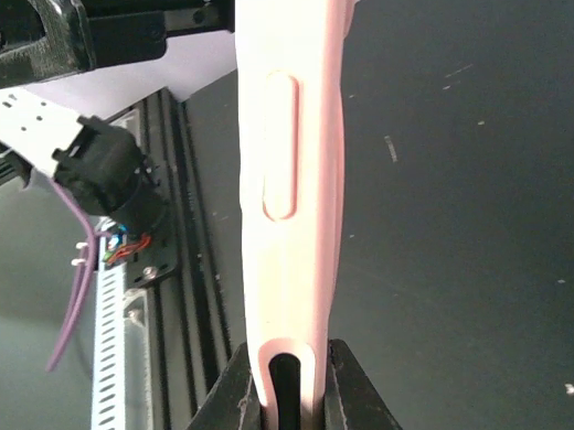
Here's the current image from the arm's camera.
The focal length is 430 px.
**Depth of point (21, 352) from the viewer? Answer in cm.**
The range from the camera to point (21, 352) is 51.8 centimeters.

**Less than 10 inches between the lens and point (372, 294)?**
No

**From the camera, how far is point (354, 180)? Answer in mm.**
The camera is separated from point (354, 180) by 470 millimeters.

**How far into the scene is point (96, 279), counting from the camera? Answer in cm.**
Seen from the camera, point (96, 279) lies at a depth of 54.3 centimeters.

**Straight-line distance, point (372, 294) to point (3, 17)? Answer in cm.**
The distance of point (372, 294) from point (3, 17) is about 32.8 centimeters.

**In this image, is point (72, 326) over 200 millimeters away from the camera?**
Yes

